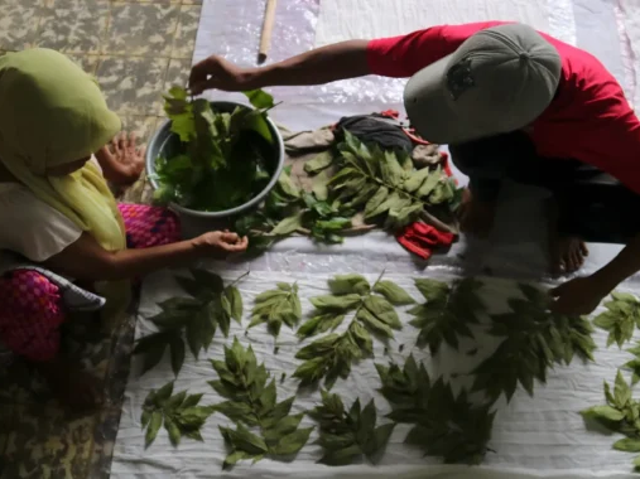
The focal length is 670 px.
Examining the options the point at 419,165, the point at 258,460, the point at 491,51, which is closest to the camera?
the point at 491,51

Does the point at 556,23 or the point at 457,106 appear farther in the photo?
the point at 556,23

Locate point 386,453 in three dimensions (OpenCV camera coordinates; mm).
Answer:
(132, 422, 1323)

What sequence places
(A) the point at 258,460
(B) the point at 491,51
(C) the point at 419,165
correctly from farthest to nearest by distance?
(C) the point at 419,165, (A) the point at 258,460, (B) the point at 491,51

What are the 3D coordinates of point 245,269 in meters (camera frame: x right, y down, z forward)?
(-0.17, 0.07, 1.51)

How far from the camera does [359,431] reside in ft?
4.37

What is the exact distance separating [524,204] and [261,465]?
83cm

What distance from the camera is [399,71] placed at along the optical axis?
4.19ft

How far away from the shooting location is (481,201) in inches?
58.5

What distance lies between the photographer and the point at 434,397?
1.36 m

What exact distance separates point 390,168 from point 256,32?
570 mm

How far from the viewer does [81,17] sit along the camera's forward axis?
1877 millimetres

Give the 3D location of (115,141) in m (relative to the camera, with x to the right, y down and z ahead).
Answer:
(-0.50, -0.24, 1.66)

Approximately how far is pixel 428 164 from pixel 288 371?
0.59 metres

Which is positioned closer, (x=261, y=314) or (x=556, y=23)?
(x=261, y=314)

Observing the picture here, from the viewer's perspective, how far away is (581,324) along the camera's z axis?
143cm

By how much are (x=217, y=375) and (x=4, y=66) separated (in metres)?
0.71

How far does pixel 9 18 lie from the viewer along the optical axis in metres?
1.88

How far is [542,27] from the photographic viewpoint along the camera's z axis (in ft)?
5.93

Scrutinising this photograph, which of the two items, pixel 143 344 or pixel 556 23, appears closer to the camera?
pixel 143 344

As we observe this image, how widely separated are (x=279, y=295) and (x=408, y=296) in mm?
282

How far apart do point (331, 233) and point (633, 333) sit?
2.28 feet

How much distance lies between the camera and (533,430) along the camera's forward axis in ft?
4.40
